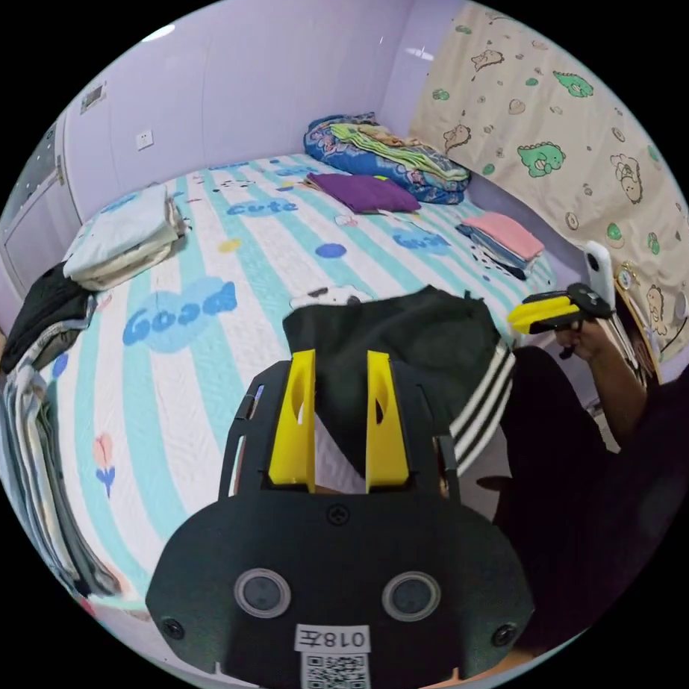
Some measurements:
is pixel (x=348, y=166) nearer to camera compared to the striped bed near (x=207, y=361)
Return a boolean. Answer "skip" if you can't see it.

False

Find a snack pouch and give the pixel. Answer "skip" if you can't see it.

skip

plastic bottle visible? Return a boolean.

False

